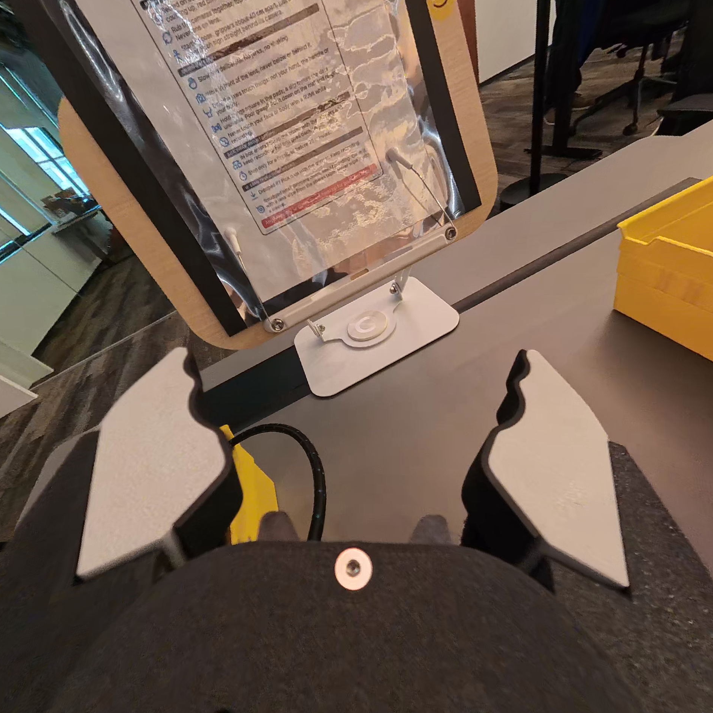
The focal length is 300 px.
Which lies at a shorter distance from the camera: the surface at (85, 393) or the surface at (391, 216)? The surface at (391, 216) is nearer the lens.
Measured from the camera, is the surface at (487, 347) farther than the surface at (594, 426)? Yes.
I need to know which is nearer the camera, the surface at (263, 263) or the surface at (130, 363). It looks like the surface at (263, 263) is nearer.
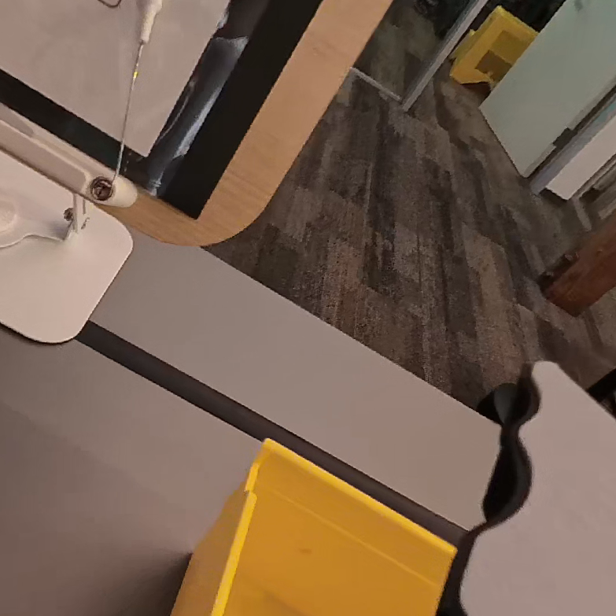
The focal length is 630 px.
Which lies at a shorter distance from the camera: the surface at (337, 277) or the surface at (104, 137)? The surface at (104, 137) is nearer the lens.
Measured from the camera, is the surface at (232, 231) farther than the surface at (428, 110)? No.
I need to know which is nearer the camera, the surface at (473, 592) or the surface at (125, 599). It looks like the surface at (473, 592) is nearer.
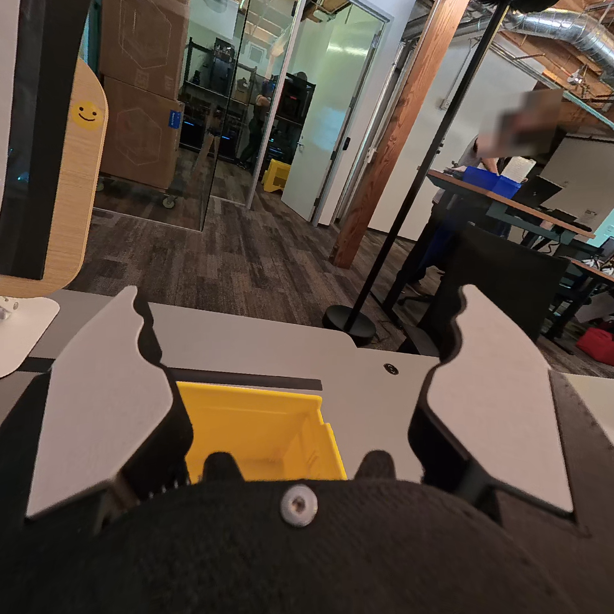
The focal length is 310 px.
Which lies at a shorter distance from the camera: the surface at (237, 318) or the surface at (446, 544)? The surface at (446, 544) is nearer the lens.
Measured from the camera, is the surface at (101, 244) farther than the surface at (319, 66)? No.
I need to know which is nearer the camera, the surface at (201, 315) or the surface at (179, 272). It looks like the surface at (201, 315) is nearer.
